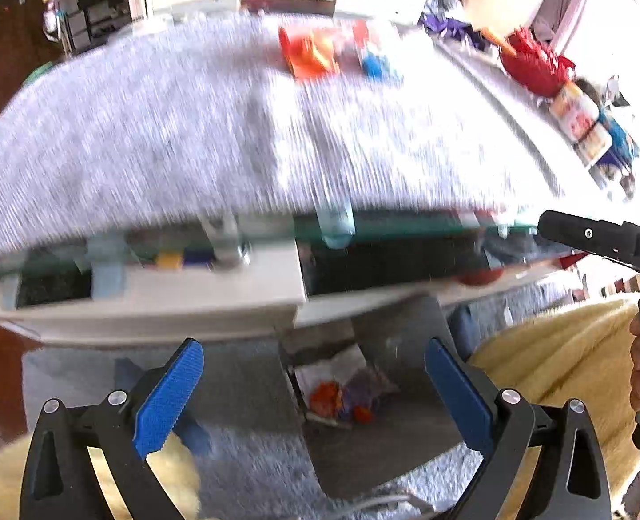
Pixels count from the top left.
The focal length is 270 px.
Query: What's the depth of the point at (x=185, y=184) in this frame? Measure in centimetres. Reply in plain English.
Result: Close to 13.4 cm.
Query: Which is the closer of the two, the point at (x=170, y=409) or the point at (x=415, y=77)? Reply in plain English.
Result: The point at (x=170, y=409) sits closer.
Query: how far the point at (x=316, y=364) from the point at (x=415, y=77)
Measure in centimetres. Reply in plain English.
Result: About 45.5 cm.
